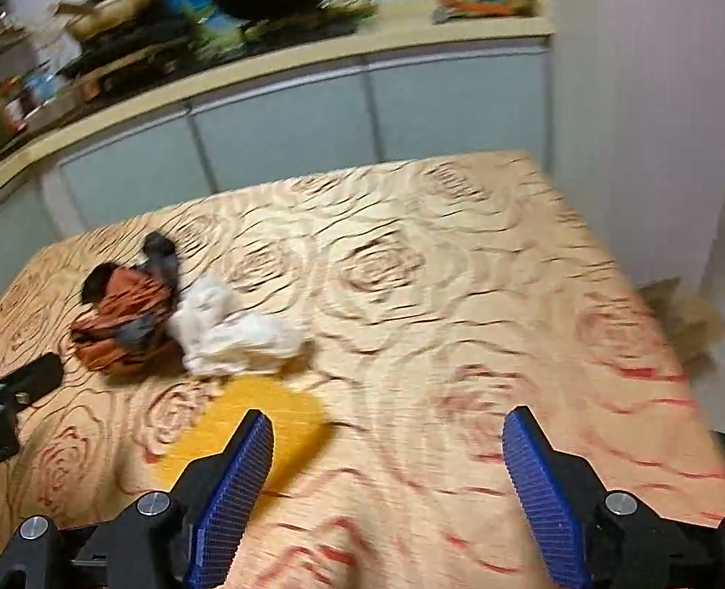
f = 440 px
Question: what depth is the spot at 559,41 at
Answer: Approx. 70.1 cm.

Question: Give me the range from the camera to the spot at 338,1.
Answer: Approx. 111.6 cm.

Question: Does the gap between the lens and the spot at 524,238 exceed 50 cm?
Answer: Nope.

Question: How far away does the spot at 102,290 sit from the point where this was shot?
Answer: Approx. 27.3 cm.

Question: How far away from the viewer does the spot at 343,467 sit?
Answer: Approx. 19.5 cm.

Question: Need depth of the spot at 79,414 from the camera.
Answer: Approx. 25.0 cm.

Question: I'd like the distance from the camera to the spot at 660,467.
Answer: Approx. 15.6 cm.

